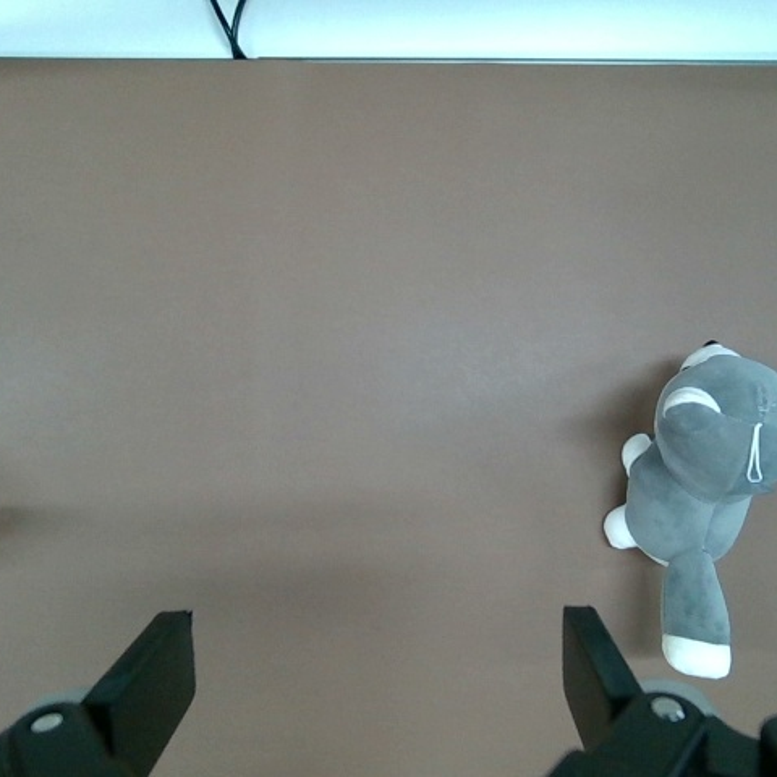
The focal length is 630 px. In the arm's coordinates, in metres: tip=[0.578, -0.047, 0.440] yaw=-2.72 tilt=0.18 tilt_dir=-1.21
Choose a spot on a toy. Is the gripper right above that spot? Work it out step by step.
Toy: at (734, 428)
Where the gripper would land: (400, 481)
Offset right in the image: about 0.253 m
Offset up in the image: about 0.049 m
Image right, in the arm's axes = (cos(yaw), sin(yaw)) = (cos(-2.72), sin(-2.72)) = (-0.912, -0.409)
Image up, in the arm's axes = (-sin(yaw), cos(yaw)) = (0.409, -0.912)
Move = offset right * image right + offset up * image up = 0.253 * (-0.912, -0.409) + 0.049 * (0.409, -0.912) = (-0.211, -0.148) m
Target = tip + move = (0.578, -0.047) + (-0.211, -0.148) = (0.367, -0.195) m
Length of the move = sqrt((-0.211)^2 + (-0.148)^2) = 0.258 m
Lined up (within 0.02 m)? 0.258 >= 0.02, so no
